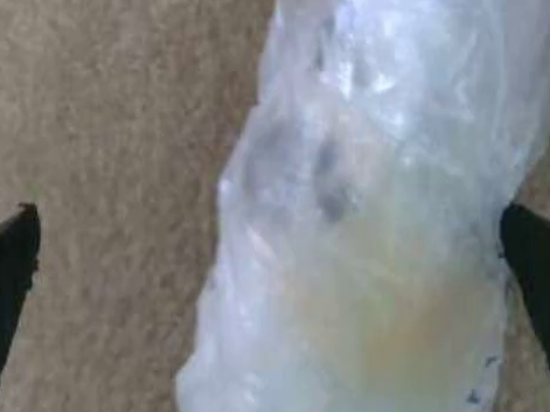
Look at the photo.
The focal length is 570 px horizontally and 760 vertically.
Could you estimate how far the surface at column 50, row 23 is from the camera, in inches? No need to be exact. Around 7 inches.
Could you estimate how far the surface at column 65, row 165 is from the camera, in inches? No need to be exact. Around 7 inches.
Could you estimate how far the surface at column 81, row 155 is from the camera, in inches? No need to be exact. Around 7 inches.
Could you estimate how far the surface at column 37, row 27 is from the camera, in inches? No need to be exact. Around 7 inches.
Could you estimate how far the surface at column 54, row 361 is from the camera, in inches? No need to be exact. Around 7 inches.
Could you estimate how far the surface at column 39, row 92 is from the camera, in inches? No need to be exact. Around 7 inches.
